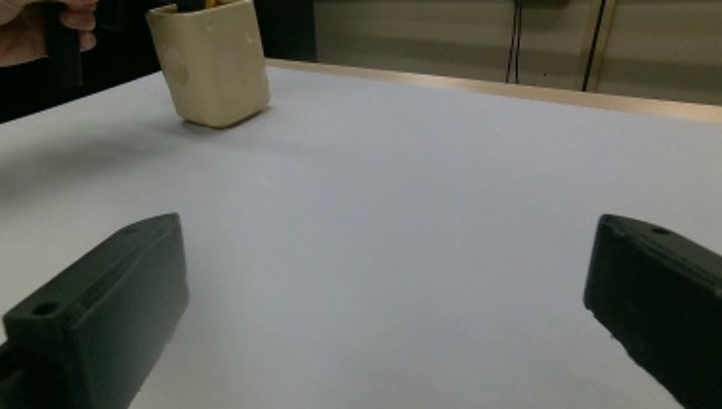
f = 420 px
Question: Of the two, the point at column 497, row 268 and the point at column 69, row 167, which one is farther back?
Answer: The point at column 69, row 167

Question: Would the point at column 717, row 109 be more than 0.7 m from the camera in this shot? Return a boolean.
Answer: False

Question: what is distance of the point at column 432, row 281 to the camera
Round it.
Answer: Around 0.21 m

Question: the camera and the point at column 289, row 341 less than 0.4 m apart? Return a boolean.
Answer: True

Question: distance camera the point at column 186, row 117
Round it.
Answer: Around 0.42 m

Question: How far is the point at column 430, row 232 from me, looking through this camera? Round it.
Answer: Around 0.25 m

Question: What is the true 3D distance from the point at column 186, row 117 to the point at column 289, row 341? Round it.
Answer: Around 0.31 m

